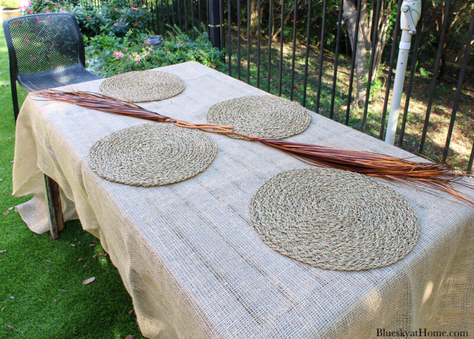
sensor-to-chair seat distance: 3.51 m
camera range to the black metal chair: 3.56 m
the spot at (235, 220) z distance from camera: 1.92 m
